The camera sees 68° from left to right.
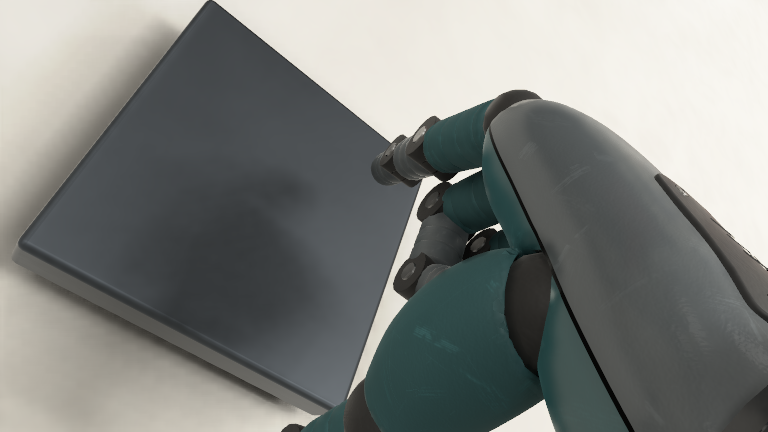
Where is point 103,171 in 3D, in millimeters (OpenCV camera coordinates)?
(-104, -16, 210)

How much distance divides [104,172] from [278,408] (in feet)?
0.43

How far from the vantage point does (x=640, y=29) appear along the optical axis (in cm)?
65.2

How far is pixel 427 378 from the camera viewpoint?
0.339ft

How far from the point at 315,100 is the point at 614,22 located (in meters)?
0.46

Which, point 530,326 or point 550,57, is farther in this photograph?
point 550,57

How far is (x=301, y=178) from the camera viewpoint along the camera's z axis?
10.33 inches

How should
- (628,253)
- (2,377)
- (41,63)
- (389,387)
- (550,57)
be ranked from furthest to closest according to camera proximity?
1. (550,57)
2. (41,63)
3. (2,377)
4. (389,387)
5. (628,253)

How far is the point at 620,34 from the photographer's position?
2.017 feet

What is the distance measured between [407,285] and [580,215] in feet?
0.26

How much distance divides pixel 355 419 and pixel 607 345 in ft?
0.20

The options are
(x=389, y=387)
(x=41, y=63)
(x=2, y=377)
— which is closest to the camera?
(x=389, y=387)

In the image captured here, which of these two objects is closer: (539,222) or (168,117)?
(539,222)

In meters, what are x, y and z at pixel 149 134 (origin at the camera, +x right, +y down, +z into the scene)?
(-0.093, -0.032, 0.224)

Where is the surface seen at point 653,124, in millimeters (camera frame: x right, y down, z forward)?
(285, -97, 601)

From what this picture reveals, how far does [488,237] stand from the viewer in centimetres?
18.8

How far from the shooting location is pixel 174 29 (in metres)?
0.29

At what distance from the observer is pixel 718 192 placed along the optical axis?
65.5 centimetres

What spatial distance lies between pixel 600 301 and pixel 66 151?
231 mm

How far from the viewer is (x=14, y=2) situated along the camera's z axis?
0.24 m

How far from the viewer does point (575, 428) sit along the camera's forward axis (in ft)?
0.27

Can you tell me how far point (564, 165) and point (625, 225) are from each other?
0.02m

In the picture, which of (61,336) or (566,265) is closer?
(566,265)
